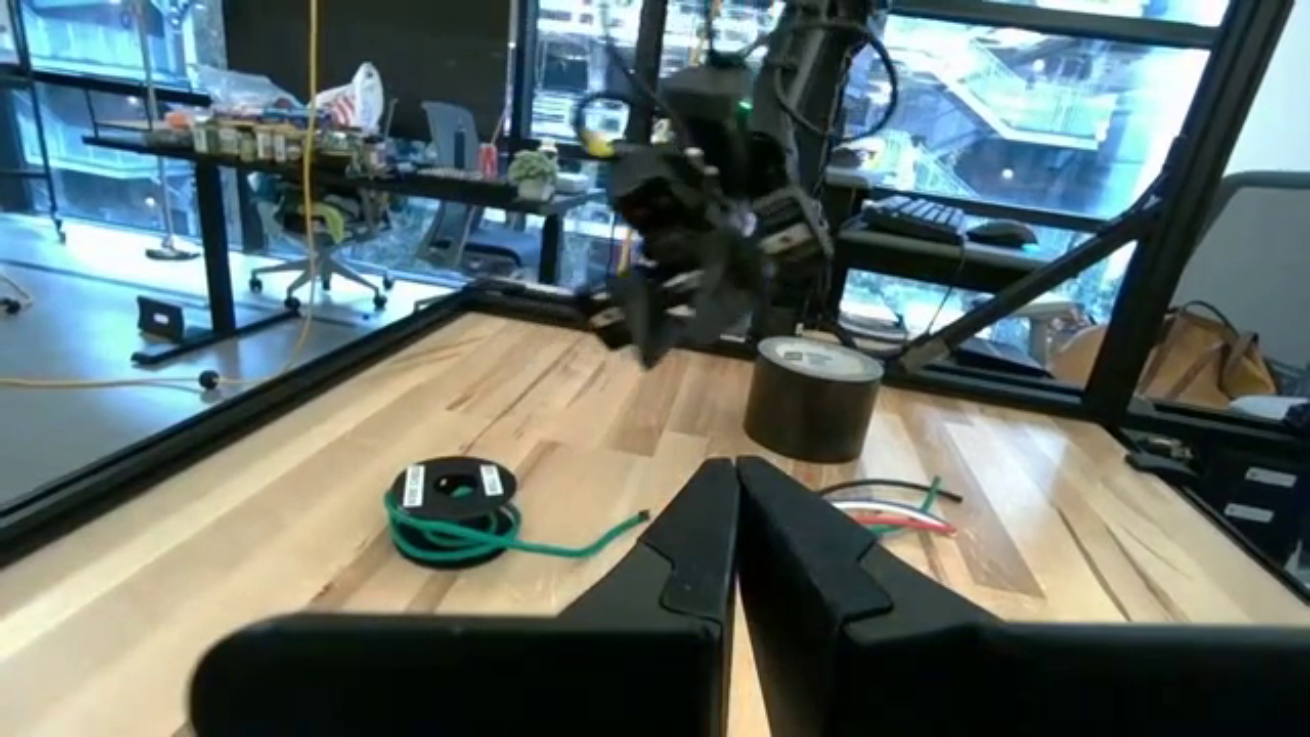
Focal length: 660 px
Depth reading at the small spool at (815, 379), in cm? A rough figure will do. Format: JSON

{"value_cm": 52}

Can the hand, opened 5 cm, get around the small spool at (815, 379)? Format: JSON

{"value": false}

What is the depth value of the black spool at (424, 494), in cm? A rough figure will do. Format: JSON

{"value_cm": 37}

